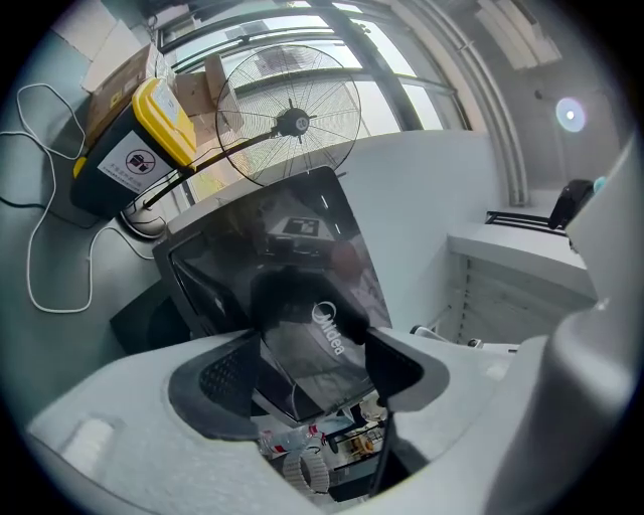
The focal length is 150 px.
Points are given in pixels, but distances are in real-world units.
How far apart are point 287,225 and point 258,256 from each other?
2.6cm

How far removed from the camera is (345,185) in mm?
1088

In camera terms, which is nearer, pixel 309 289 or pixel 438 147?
pixel 309 289

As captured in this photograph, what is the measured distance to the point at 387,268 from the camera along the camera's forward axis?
4.395 feet

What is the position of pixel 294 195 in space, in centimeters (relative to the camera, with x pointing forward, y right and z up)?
(9.0, -1.5, 3.7)

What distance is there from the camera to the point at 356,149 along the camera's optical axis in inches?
40.99

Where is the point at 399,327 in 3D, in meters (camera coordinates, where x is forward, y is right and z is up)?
(1.594, 0.966, -0.876)

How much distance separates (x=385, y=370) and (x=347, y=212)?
95 millimetres

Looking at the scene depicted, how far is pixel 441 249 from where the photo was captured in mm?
1489

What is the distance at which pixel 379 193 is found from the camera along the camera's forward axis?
1164 mm

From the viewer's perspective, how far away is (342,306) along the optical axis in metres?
0.095

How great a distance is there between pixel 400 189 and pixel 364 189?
380mm

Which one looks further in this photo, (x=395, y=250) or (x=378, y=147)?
(x=395, y=250)

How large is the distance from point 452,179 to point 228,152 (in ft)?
7.182

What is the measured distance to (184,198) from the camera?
1.034 m

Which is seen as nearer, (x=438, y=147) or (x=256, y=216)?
(x=256, y=216)

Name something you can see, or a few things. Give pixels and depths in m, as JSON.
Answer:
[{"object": "Midea logo", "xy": [332, 333], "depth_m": 0.094}]

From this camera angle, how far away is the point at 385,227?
4.080ft
